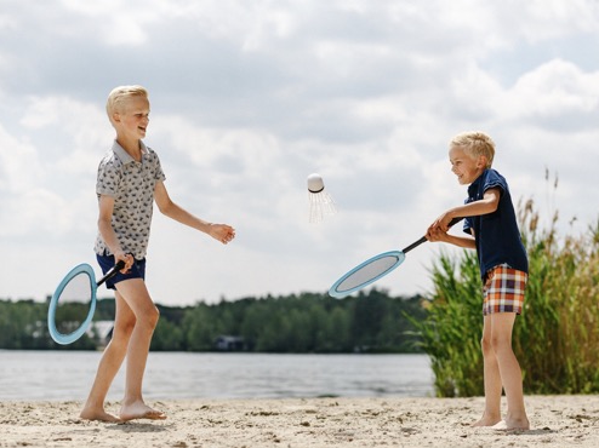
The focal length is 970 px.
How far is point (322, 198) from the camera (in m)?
6.406
